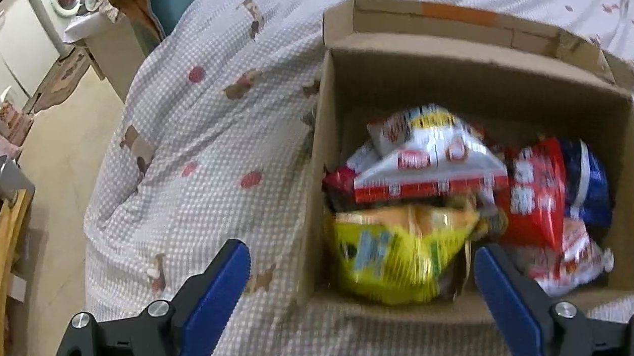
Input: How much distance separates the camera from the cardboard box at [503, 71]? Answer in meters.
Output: about 0.213 m
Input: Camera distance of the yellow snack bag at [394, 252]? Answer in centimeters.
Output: about 18.3 cm
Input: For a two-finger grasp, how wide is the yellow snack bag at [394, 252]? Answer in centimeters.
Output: about 7.6 cm
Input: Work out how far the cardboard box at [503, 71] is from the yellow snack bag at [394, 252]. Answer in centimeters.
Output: about 15.6 cm
